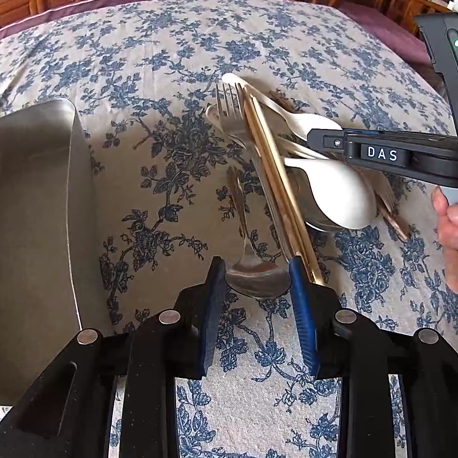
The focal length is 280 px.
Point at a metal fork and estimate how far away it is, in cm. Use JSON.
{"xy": [232, 120], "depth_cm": 25.9}
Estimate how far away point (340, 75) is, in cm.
35.7
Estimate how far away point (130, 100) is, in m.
0.255
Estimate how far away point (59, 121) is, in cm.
17.8
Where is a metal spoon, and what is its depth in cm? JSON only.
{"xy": [257, 278], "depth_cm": 17.5}
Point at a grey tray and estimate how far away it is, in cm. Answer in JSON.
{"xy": [24, 246], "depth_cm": 15.1}
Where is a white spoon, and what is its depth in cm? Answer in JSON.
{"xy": [344, 195], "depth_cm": 19.1}
